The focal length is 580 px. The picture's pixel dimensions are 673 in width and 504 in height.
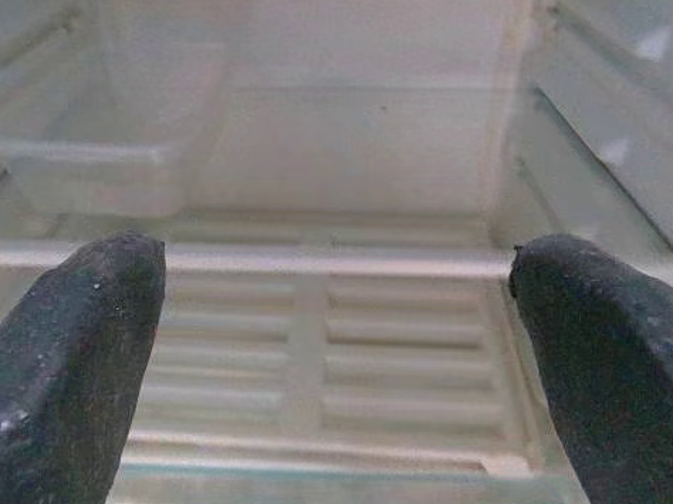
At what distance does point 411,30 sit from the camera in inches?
17.63

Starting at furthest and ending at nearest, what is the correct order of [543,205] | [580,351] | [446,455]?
[543,205] > [446,455] > [580,351]

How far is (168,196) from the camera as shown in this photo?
29.5 cm

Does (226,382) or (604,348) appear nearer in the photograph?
(604,348)

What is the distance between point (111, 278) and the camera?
0.07 meters

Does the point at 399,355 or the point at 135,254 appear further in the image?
the point at 399,355

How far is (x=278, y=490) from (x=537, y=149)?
31.7 cm

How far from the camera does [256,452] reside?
37.3cm

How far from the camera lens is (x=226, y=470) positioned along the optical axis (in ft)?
1.23

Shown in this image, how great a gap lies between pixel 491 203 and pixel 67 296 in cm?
50.7

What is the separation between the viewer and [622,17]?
345 mm

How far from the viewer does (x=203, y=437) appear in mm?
376

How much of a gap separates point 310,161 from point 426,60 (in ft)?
0.44

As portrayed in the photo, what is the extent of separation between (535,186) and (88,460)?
1.442 ft

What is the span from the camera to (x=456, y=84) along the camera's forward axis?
47.3cm

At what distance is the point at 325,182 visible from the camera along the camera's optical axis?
533 mm

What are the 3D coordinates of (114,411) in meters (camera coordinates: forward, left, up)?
(0.076, 0.030, -0.021)

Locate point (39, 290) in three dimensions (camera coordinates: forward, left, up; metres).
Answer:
(0.069, 0.037, -0.005)

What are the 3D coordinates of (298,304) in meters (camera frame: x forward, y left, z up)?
(0.465, 0.031, -0.042)

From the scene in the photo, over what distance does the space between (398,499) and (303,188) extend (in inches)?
10.87

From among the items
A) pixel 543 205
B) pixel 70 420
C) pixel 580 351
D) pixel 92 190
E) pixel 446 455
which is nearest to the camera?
pixel 70 420

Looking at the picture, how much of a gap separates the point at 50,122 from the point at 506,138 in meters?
0.36
